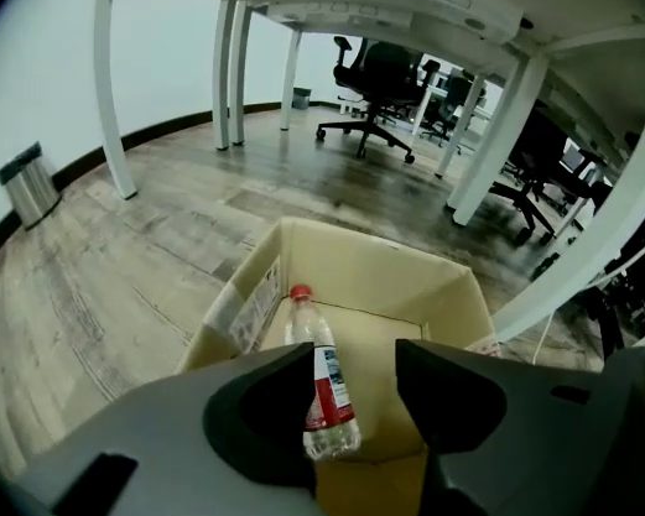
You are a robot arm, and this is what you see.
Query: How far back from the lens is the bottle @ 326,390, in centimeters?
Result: 18.1 centimeters
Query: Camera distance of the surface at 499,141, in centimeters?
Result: 39.3 centimeters
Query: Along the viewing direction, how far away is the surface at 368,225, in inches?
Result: 20.3 inches
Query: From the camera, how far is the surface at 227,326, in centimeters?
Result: 16.5 centimeters
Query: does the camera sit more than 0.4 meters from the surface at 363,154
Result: yes
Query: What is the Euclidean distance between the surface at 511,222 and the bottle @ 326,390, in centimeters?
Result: 134.1 centimeters
